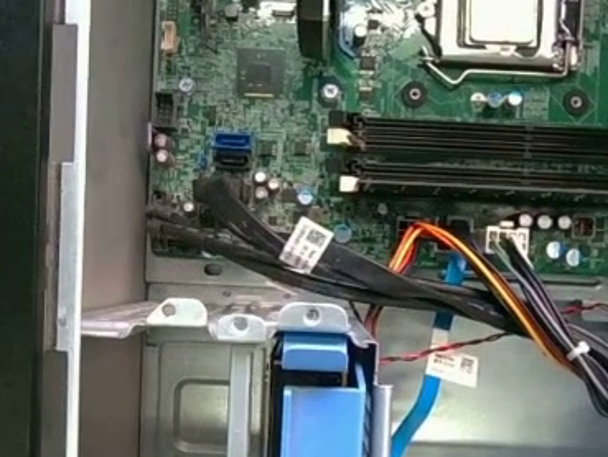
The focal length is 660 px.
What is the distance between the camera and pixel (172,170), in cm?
30.4 cm
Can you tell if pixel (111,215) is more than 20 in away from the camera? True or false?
false
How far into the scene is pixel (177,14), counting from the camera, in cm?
31.0 cm
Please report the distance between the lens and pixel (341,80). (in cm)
30.8 cm
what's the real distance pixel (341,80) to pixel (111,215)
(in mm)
124 mm
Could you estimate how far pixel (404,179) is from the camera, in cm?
29.3 cm
